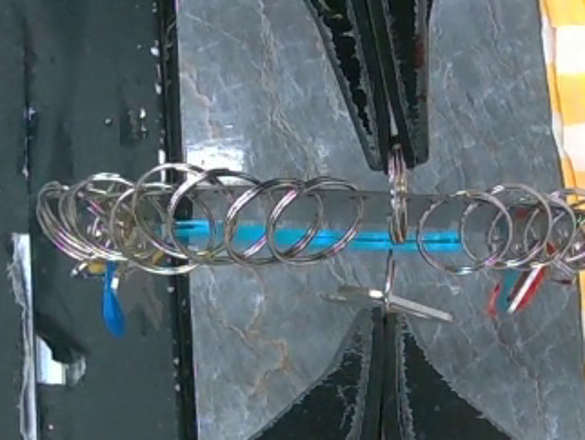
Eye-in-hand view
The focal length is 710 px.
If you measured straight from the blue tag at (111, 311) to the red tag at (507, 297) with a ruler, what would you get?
7.2 inches.
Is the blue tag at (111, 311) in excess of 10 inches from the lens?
Yes.
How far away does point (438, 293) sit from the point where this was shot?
13.2 inches.
